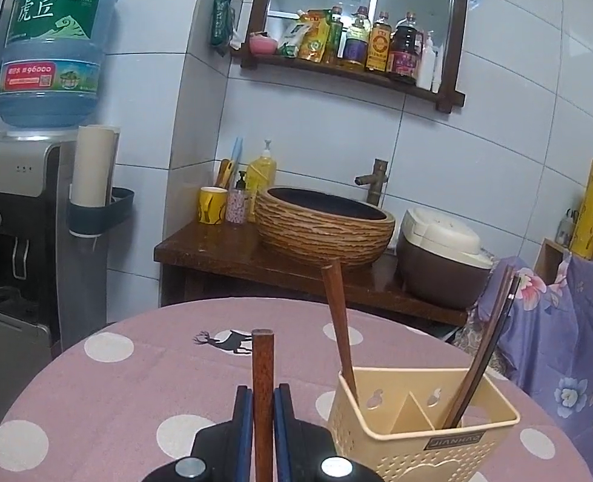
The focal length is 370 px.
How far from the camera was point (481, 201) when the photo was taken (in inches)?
48.77

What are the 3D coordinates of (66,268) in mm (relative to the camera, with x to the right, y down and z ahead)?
(-520, 46, 728)

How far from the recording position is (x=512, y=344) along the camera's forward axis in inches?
31.22

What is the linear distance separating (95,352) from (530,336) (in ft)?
3.120

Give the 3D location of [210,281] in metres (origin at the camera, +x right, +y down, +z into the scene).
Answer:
(-0.216, 0.099, 0.913)

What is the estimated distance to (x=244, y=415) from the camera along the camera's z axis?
97 mm

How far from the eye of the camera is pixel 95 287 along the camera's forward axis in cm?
89.1

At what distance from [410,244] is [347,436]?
691 mm

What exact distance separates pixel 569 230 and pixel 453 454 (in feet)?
4.398

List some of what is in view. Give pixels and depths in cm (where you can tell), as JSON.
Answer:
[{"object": "sink counter", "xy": [243, 249], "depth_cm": 95.1}, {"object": "cream perforated utensil holder", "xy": [423, 433], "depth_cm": 19.9}, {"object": "pink dotted table", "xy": [118, 410], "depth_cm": 34.2}, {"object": "water dispenser", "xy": [20, 233]}]

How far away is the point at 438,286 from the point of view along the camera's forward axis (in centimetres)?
82.3

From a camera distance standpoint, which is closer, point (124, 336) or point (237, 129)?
point (124, 336)

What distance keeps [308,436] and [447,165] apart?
1.287 meters

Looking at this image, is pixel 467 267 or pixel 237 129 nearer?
pixel 467 267

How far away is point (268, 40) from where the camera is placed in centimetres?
106.0

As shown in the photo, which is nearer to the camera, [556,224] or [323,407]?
[323,407]

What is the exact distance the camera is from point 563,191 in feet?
3.912

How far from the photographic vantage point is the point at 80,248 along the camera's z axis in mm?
725
